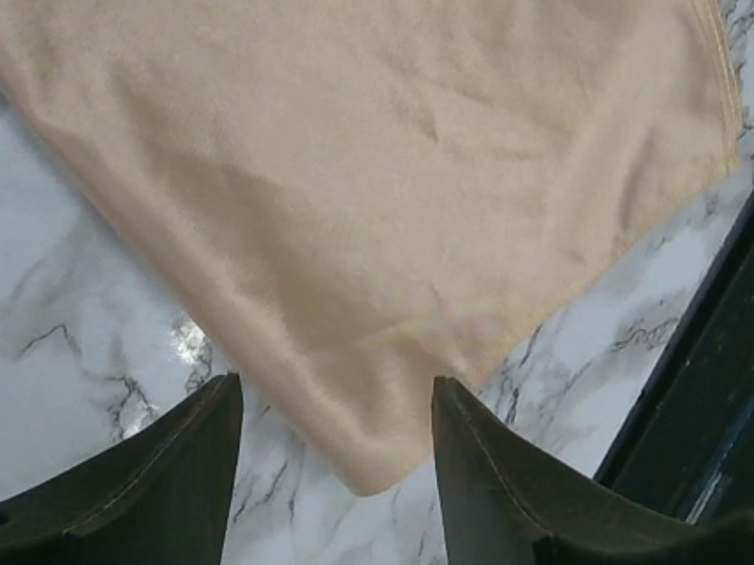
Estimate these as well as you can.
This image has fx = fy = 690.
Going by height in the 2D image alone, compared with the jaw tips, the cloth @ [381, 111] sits higher.
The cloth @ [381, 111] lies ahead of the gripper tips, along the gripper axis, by 12.3 centimeters.
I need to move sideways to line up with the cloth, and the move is 1.2 centimeters to the right.
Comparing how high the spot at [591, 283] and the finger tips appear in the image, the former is higher.
